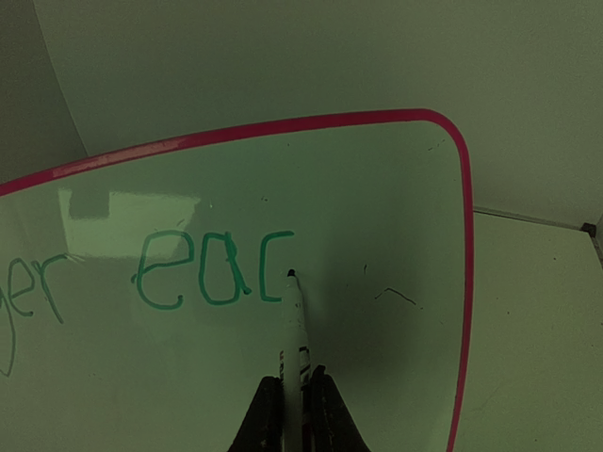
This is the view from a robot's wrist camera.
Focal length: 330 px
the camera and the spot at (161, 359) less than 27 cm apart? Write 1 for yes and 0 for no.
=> 1
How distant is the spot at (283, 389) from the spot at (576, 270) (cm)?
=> 50.9
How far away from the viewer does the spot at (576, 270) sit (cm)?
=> 35.9
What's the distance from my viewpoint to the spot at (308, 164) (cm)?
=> 12.7
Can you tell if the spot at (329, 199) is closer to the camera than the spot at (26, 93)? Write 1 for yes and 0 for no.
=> 1
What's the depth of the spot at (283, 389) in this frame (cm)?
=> 8.2
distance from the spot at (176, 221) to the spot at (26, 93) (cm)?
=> 72.3
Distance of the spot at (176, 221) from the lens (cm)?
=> 12.4
